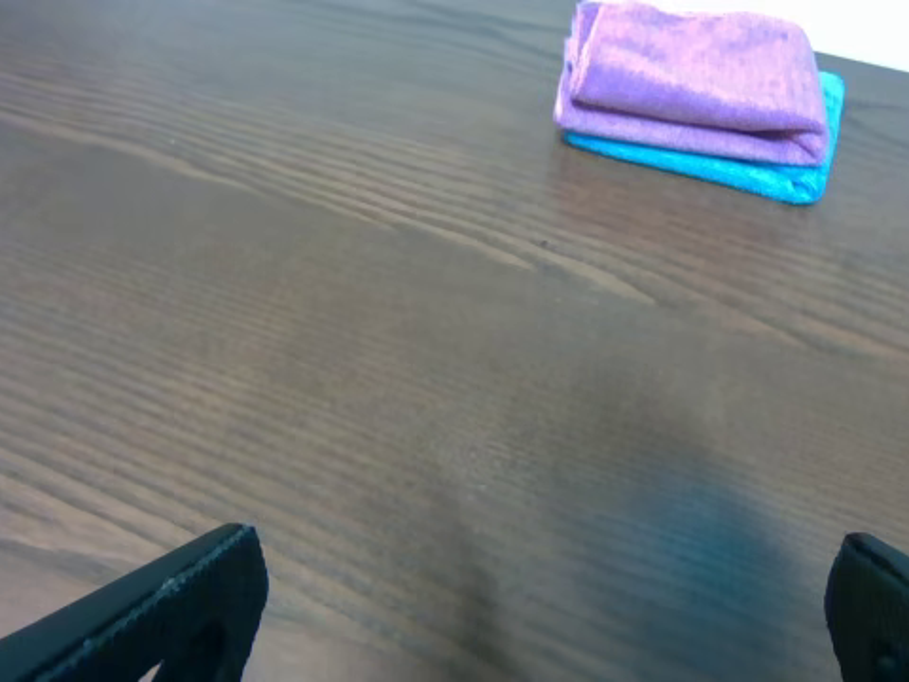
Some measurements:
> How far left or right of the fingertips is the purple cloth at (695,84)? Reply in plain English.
That's 8.4 cm to the right.
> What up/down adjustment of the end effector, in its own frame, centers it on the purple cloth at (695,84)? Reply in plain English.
Move the gripper 5.1 cm up.
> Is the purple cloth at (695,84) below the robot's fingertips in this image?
No.
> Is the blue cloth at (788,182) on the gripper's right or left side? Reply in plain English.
Right for the blue cloth at (788,182).
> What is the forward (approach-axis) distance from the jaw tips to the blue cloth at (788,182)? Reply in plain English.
I'd say 28.7 cm.
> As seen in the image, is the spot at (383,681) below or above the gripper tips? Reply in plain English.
The spot at (383,681) appears below the gripper tips in the image.
